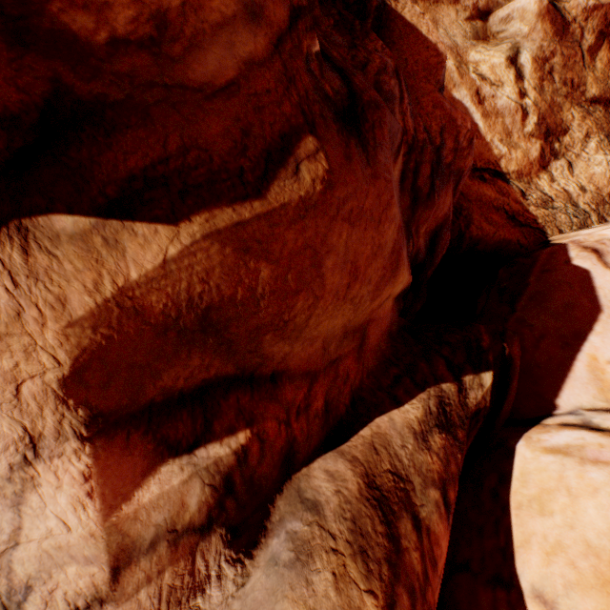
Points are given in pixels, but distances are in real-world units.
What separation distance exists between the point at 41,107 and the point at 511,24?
12.9m

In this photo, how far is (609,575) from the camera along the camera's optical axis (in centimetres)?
270

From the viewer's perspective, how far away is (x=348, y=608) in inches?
65.0

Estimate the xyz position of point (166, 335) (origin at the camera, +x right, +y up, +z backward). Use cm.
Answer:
(-96, -21, -210)

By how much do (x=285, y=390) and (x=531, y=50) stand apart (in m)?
12.7

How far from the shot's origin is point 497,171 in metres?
9.38

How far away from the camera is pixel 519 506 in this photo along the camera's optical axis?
3.53 m

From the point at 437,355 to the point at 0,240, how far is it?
427cm

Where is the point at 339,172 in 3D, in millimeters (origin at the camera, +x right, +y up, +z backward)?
(286, 1092, -2504)

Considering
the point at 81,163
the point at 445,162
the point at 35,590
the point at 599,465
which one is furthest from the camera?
the point at 445,162

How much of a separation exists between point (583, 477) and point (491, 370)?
4.77 feet

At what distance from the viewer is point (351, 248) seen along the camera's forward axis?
2793 millimetres

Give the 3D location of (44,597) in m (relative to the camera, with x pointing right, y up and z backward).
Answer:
(-1.36, -1.53, -1.59)

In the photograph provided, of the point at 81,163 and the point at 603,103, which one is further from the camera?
the point at 603,103

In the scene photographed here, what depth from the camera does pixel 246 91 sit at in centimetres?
235

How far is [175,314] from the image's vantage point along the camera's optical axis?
2141 mm

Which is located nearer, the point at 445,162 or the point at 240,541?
the point at 240,541

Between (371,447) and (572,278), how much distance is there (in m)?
6.81

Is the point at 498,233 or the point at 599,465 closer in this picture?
the point at 599,465

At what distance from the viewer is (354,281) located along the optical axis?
2967 mm

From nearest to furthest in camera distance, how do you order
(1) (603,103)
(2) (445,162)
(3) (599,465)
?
(3) (599,465)
(2) (445,162)
(1) (603,103)

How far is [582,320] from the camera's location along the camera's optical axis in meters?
6.02

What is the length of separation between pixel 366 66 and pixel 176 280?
403cm
